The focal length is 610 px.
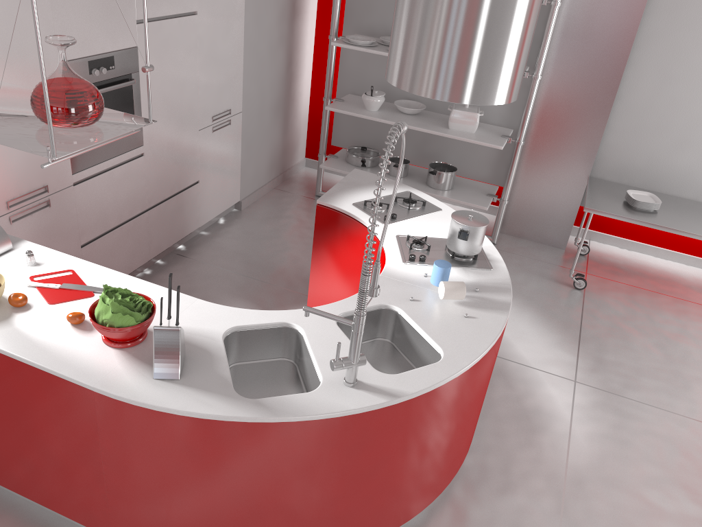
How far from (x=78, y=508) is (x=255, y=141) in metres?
3.43

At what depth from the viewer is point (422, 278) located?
2846 millimetres

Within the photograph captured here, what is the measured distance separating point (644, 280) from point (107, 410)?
14.3ft

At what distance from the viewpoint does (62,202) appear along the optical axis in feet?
10.8

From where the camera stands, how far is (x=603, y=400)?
360cm

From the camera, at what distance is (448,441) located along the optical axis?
8.26 ft

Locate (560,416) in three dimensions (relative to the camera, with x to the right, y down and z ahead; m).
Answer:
(1.18, 0.87, 3.44)

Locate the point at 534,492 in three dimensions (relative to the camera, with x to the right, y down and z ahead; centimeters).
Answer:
(89, 111, 295)

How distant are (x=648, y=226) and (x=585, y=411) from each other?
5.08ft

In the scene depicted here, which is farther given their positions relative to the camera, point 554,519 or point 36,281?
point 554,519

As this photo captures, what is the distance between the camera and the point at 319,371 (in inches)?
86.5

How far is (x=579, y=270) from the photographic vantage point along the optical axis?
4.99 m

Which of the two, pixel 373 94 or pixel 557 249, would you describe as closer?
pixel 373 94

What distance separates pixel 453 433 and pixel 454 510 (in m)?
0.52

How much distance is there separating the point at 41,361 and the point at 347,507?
1221 mm

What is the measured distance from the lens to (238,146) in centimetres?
491

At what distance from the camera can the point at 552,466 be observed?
3.11 meters

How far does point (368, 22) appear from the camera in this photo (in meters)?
5.14

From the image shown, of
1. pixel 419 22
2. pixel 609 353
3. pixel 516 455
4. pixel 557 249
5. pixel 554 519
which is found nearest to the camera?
pixel 419 22

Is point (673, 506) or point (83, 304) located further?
point (673, 506)

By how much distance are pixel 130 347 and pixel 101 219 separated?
5.54 ft

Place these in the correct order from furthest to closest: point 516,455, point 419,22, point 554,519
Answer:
1. point 516,455
2. point 554,519
3. point 419,22

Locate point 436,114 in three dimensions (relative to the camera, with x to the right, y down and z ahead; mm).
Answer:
(724, -1258, 5154)
